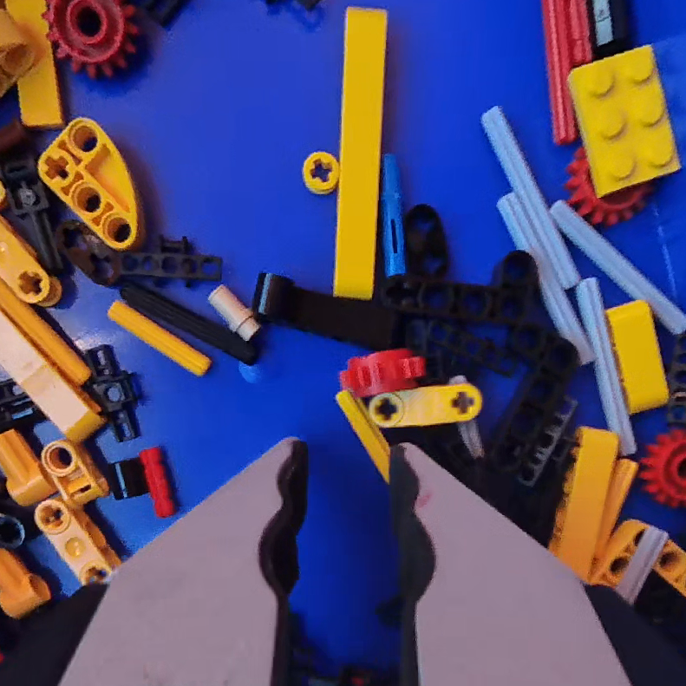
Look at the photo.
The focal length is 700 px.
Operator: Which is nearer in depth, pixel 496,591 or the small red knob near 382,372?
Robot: pixel 496,591
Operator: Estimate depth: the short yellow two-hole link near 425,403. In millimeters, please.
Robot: 148
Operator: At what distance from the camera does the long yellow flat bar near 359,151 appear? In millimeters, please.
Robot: 155
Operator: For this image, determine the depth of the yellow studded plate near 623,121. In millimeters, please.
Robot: 152
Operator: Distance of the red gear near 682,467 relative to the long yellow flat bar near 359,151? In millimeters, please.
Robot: 98
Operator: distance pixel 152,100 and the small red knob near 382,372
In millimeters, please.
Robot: 74
